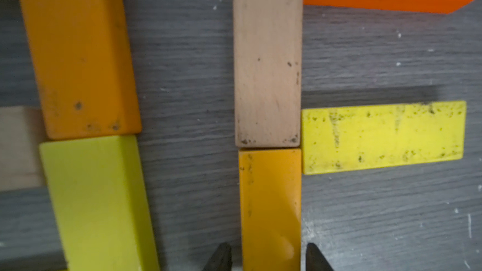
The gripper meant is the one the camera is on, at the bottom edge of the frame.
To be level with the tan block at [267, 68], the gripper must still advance 23mm.
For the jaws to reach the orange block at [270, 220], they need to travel 3mm right, 24mm up and 1mm back.
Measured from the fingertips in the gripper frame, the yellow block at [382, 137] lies 58mm right, 52mm up and 22mm forward.
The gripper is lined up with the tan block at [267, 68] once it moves 2mm right and 81mm up.
